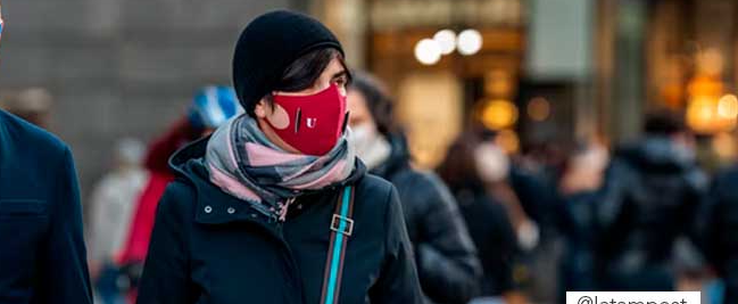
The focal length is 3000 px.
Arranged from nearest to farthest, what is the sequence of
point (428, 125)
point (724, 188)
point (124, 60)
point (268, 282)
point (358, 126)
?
1. point (268, 282)
2. point (358, 126)
3. point (724, 188)
4. point (124, 60)
5. point (428, 125)

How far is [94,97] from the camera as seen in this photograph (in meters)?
27.1

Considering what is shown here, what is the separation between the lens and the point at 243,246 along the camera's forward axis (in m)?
6.96

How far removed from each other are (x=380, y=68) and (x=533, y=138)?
3140mm

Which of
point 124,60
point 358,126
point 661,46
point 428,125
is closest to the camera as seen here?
point 358,126

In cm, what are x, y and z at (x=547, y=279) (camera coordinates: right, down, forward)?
(215, 154, 3626)

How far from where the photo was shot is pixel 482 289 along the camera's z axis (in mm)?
18564

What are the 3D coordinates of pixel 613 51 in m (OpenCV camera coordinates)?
(3.13, -1.28, 38.44)

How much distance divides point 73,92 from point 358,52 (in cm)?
699

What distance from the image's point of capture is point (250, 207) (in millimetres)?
6974

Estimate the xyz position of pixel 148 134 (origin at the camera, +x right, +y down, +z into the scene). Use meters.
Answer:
(-1.99, -0.15, 27.04)

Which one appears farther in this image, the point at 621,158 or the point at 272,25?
the point at 621,158

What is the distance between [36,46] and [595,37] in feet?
40.6

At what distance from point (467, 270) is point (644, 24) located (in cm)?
3366

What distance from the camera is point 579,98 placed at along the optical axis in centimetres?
3716

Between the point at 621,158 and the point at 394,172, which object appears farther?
the point at 621,158

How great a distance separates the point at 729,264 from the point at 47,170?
1162 centimetres

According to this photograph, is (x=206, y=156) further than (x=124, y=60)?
No

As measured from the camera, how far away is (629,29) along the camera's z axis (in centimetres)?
4146

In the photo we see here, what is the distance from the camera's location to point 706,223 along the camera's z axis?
1846cm

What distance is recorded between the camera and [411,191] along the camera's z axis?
11.0 metres

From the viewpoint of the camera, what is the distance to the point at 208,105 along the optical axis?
12.7 meters

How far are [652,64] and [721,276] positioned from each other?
89.0ft
